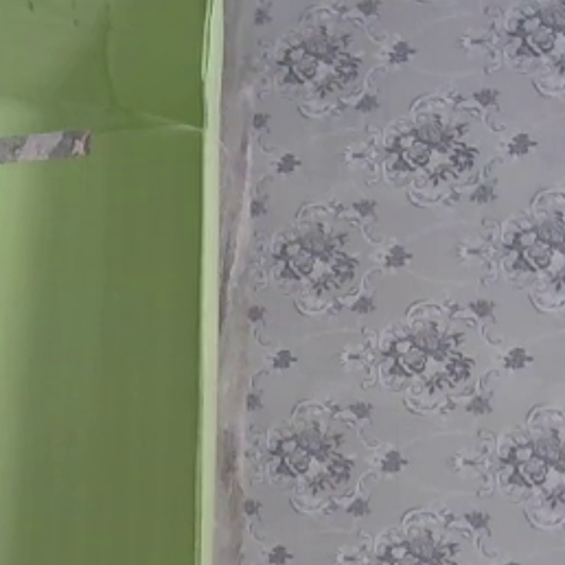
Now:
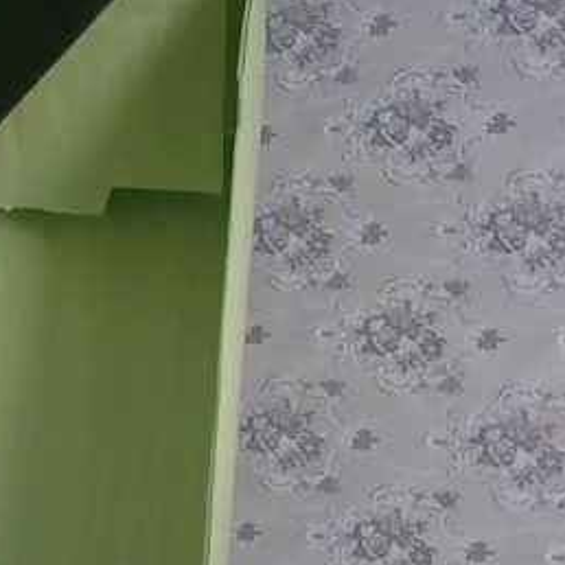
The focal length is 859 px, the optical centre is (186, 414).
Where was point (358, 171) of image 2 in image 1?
[381, 196]
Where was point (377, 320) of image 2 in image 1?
[404, 342]
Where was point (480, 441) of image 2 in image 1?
[511, 460]
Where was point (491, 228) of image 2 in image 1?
[515, 248]
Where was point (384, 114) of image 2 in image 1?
[405, 139]
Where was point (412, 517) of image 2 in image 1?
[444, 539]
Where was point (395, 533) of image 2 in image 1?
[426, 554]
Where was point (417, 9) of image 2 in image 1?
[435, 36]
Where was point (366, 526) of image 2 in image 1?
[398, 548]
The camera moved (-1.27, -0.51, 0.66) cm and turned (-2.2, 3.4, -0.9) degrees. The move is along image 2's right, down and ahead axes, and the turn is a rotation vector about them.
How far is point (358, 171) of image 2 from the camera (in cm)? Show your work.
In image 1: (381, 196)
Lens distortion: small
With the camera's turn undone = (381, 196) rotated by (2.2, -3.4, 0.9) degrees = (333, 166)
Shift in x = 333 − 358 = -25 px
Pixels from centre = 333 − 186 = 147 px
Depth = (focal length × move right − pixels from centre × move ahead) / shift = (859 × (-1.27) − 147 × 0.66) / (-25) = (-1090.93 − 97.02) / (-25) = -1187.95 / (-25) = 47.5 cm
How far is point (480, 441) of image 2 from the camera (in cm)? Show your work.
In image 1: (511, 460)
Lens distortion: small
With the camera's turn undone = (511, 460) rotated by (2.2, -3.4, 0.9) degrees = (453, 431)
Shift in x = 453 − 480 = -27 px
Pixels from centre = 453 − 186 = 267 px
Depth = (focal length × move right − pixels from centre × move ahead) / shift = (859 × (-1.27) − 267 × 0.66) / (-27) = (-1090.93 − 176.22) / (-27) = -1267.15 / (-27) = 46.9 cm
